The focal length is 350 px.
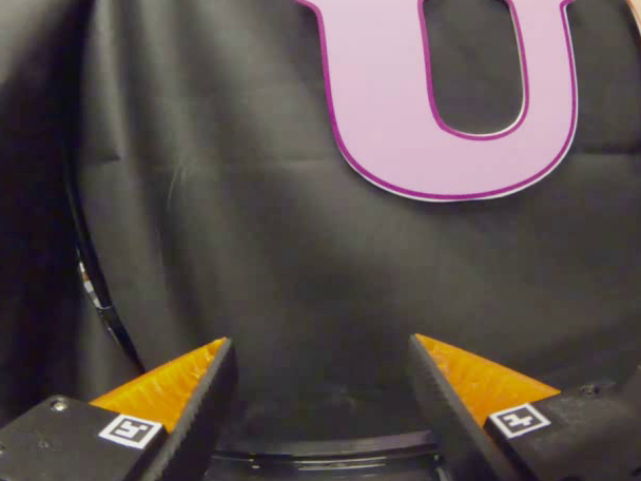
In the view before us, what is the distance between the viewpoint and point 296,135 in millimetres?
319

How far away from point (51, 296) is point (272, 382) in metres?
0.293

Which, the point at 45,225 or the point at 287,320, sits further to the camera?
the point at 287,320

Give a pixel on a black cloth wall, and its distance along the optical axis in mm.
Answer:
(230, 157), 328 mm

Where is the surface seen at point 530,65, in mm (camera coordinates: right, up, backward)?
(214, 194, -256)

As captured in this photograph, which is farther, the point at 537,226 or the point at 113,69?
the point at 537,226

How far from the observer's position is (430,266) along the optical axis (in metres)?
0.355

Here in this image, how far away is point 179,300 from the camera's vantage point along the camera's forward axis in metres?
0.364

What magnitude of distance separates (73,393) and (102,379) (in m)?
0.049

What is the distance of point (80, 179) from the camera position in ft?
0.983

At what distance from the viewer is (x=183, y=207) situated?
339mm

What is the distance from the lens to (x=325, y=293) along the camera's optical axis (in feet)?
1.222

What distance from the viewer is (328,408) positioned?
0.423 metres

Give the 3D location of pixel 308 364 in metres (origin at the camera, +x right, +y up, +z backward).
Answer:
(-0.015, -0.177, -0.404)

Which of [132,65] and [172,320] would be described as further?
[172,320]

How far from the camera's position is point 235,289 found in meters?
0.375

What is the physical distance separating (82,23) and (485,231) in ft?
1.653

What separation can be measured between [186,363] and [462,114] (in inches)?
12.66
